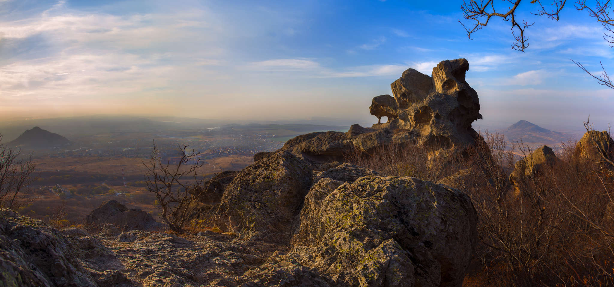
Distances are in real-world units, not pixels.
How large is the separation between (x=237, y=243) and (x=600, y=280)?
858cm

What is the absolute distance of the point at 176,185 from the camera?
152 ft

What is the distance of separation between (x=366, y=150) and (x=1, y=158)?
20.8 meters

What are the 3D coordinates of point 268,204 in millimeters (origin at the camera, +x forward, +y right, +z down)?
(6473, -863, 1367)

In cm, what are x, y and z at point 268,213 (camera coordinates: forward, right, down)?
(634, -85, 154)

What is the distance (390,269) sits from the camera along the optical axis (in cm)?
354

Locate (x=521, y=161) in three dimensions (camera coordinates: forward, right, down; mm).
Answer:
(16969, 12604, 1048)

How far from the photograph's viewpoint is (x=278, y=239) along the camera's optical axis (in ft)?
19.5

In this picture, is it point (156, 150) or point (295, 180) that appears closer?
point (295, 180)

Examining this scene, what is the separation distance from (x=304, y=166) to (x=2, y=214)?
17.6ft

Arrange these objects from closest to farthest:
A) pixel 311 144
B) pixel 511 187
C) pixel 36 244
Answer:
pixel 36 244 < pixel 511 187 < pixel 311 144

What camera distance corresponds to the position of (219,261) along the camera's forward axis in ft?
14.3

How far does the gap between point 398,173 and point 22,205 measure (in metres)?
20.0

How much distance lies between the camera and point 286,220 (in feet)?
20.6

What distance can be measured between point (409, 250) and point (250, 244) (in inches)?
120

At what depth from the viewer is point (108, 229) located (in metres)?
6.05

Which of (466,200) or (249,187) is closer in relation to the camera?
(466,200)

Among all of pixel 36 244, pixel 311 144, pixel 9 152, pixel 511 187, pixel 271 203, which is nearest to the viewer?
pixel 36 244

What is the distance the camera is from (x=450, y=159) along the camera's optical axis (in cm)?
2183

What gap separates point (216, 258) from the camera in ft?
14.5

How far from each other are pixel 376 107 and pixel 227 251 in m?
26.4

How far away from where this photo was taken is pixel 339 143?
76.6 feet

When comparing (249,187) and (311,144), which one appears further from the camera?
(311,144)
